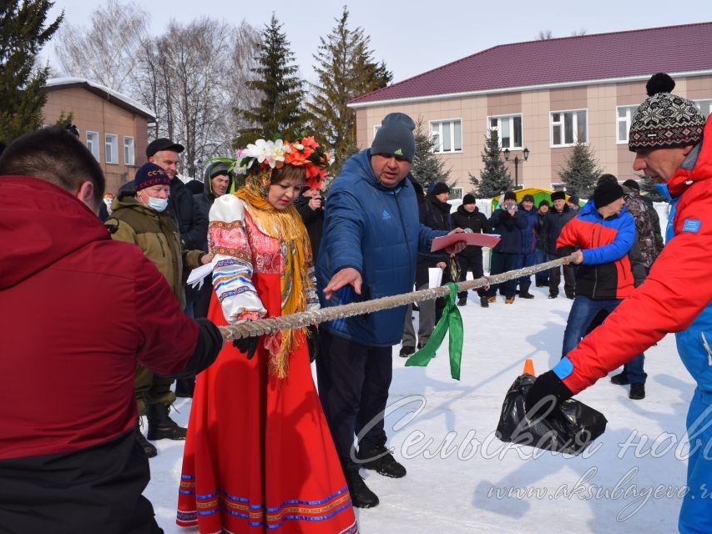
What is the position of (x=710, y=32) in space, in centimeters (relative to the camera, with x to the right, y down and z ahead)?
(1484, -983, 2896)

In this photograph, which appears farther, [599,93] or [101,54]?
[101,54]

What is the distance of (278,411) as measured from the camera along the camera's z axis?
3.18 m

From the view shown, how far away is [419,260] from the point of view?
29.2 feet

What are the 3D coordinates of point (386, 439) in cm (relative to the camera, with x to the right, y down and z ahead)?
(20, 111, 443)

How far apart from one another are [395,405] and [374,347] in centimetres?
197

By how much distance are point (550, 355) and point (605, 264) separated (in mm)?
2049

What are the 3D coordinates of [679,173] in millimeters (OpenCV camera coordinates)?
(1015, -293, 2175)

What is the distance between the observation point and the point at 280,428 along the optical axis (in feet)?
10.4

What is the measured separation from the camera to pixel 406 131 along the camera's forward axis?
367 cm

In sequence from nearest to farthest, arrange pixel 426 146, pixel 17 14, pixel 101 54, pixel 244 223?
pixel 244 223, pixel 17 14, pixel 426 146, pixel 101 54

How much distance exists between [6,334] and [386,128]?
246 centimetres

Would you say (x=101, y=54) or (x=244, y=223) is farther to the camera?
(x=101, y=54)

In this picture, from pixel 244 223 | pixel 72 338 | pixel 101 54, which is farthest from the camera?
pixel 101 54

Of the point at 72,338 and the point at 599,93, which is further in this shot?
the point at 599,93

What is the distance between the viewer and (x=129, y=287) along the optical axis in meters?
1.70

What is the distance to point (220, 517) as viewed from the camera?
3.23 meters

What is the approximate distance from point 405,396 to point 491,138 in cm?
2258

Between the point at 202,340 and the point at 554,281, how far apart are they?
36.6 ft

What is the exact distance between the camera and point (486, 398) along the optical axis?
228 inches

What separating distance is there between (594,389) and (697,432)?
410 cm

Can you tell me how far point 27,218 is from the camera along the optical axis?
5.13 feet

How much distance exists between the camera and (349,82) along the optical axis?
36498mm
